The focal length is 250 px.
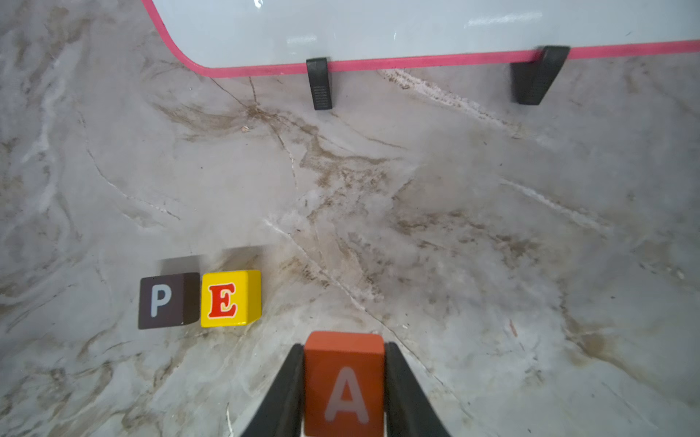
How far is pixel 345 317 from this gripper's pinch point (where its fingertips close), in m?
0.059

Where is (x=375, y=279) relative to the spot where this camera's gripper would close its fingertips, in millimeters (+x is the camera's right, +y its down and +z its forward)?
(19, -13, 61)

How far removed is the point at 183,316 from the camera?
14.9cm

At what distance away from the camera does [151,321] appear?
0.493ft

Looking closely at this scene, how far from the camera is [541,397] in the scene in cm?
13.7

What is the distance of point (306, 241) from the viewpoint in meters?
0.165

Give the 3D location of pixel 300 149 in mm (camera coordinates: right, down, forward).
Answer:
(-32, -45, 177)

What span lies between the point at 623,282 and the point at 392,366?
161 mm

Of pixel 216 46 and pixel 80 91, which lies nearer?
pixel 216 46

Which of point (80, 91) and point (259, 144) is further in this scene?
point (80, 91)

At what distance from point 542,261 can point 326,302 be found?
135 mm

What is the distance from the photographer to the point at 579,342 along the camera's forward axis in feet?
0.459

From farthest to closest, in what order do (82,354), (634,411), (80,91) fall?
(80,91) → (82,354) → (634,411)

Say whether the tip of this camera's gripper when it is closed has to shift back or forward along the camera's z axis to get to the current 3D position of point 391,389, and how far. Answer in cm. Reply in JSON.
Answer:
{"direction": "back", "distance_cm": 1.8}

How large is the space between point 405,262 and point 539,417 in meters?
0.104

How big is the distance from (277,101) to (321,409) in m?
0.181

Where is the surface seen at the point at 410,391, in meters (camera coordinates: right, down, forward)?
(0.019, 0.046, 0.070)

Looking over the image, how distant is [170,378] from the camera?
15.8 cm

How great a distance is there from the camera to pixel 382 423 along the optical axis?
0.082 m

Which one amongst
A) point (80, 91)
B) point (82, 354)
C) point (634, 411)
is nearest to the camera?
point (634, 411)

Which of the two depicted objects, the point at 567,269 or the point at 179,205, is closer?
the point at 567,269

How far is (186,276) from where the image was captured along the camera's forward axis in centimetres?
15.5

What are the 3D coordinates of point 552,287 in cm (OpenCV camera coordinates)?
(12.4, 3.9, 14.6)

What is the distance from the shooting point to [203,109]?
0.191 m

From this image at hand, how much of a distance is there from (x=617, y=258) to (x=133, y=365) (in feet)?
1.012

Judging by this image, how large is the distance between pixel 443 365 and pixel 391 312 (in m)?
0.040

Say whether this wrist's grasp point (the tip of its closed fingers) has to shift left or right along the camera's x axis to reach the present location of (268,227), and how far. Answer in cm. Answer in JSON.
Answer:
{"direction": "left", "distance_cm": 5.3}
